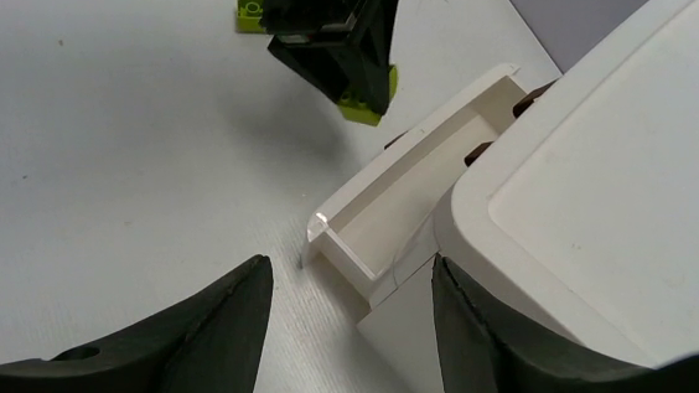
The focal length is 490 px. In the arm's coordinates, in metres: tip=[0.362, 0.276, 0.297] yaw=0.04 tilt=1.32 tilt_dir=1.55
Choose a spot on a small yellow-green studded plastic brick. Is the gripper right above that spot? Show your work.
Small yellow-green studded plastic brick: pixel (249, 3)
Where the gripper would land: (292, 371)
Gap right in the image ~ -0.073 m
Gap up in the image ~ 0.355 m
Image right, in the arm's axes = (cos(yaw), sin(yaw)) = (cos(0.04), sin(0.04)) = (0.999, 0.040)
Image up, in the arm's axes = (-sin(yaw), cos(yaw)) = (-0.040, 0.999)
Move = gap right * image right + gap up * image up = -0.073 * (0.999, 0.040) + 0.355 * (-0.040, 0.999) = (-0.087, 0.352) m
Target = tip + move = (0.362, 0.276) + (-0.087, 0.352) = (0.275, 0.628) m
Distance to move = sqrt((-0.087)**2 + 0.352**2) = 0.363 m
Lined up (within 0.02 m)? 0.363 >= 0.02, so no
